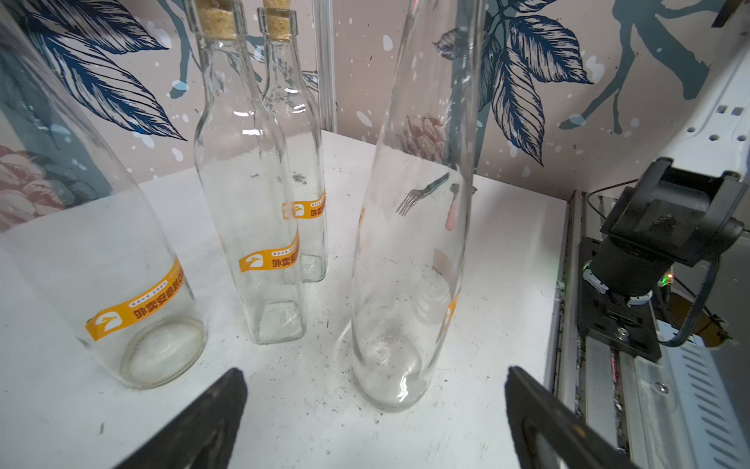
How far forward of the tool tip is the large bottle at (82, 237), along the tool axis?
A: 36 millimetres B: 152 millimetres C: 313 millimetres D: 74 millimetres
D
How far off are the gripper fingertips from the thin orange label at (306, 209)?
A: 1046 millimetres B: 355 millimetres C: 610 millimetres D: 207 millimetres
D
Does reaching the large bottle at (82, 237) mean moving the hand left or right?
A: right B: left
B
Using the camera on my hand, how far up or down is the large bottle at (82, 237) from where I point?
Up by 15 millimetres
